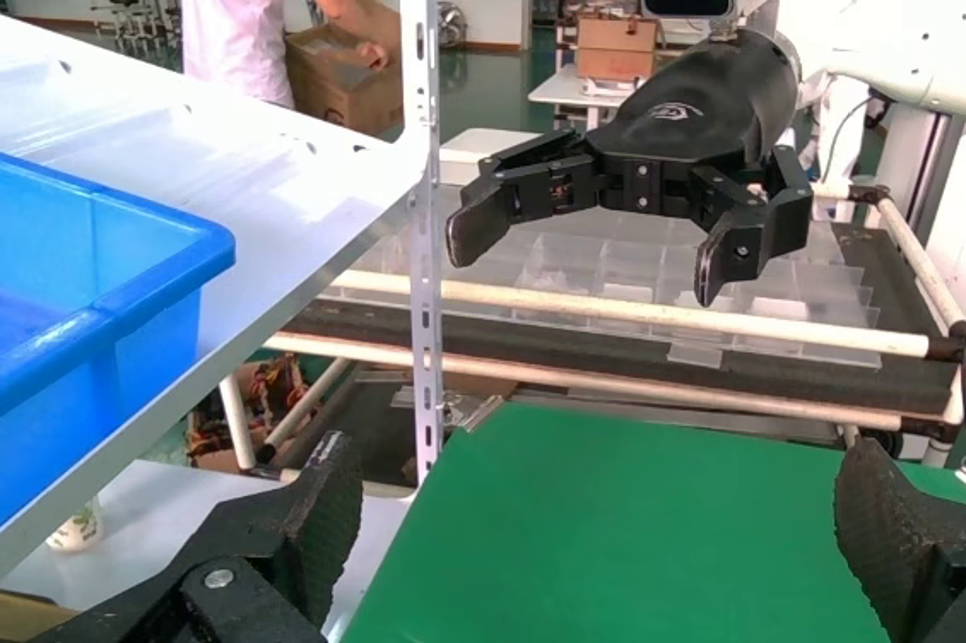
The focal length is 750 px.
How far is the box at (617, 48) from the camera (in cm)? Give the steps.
Real size ≈ 32.6 cm
Endpoints: (579, 47), (654, 50)
Apparent size = √((654 − 579)² + (50 − 47)²) = 75 px
Distance from the camera = focal length × real size ÷ apparent size = 750 × 32.6 ÷ 75 = 326.0 cm
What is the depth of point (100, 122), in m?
0.570
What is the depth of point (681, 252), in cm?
118.2
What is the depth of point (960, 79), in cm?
48.3
